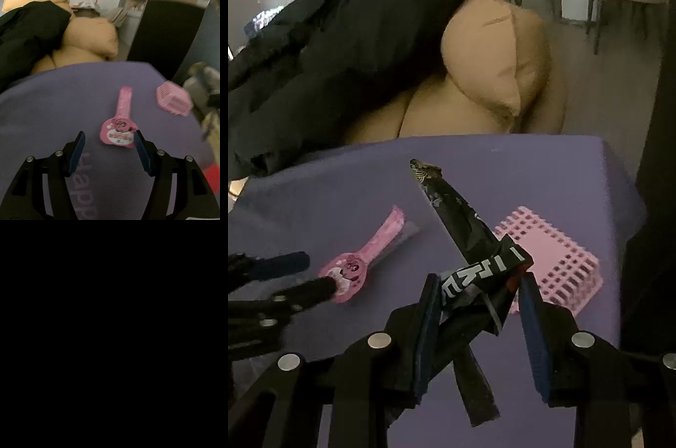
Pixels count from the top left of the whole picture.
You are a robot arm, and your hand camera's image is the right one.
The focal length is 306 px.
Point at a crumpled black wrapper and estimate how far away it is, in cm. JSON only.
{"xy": [459, 221], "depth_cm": 14.5}
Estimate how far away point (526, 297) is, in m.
0.103
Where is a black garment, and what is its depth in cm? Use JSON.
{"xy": [331, 62], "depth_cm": 43.8}
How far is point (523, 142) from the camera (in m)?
0.324
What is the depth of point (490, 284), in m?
0.116
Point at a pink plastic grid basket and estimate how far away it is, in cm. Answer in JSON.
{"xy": [558, 255], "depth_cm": 18.6}
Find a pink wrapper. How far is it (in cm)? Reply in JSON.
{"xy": [360, 265], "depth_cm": 23.5}
